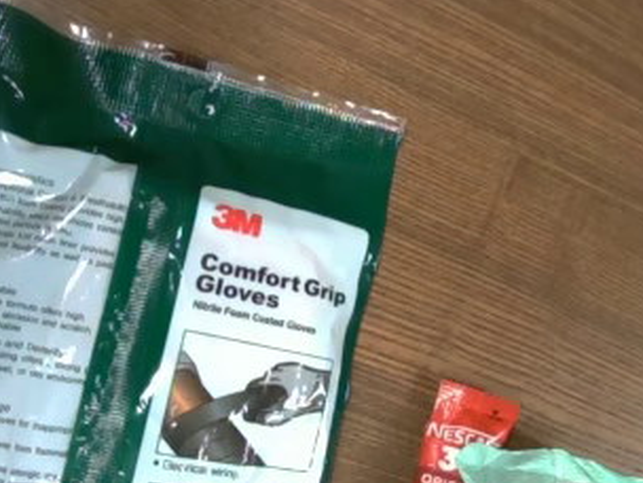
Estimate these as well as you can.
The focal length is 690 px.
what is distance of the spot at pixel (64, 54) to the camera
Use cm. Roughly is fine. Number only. 24
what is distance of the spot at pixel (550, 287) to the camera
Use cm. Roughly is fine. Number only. 27
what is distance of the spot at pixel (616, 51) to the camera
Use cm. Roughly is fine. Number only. 28
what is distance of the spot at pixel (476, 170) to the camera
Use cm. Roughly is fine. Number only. 26
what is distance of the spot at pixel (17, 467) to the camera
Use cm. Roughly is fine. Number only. 21
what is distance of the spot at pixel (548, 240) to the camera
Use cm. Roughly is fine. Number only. 27
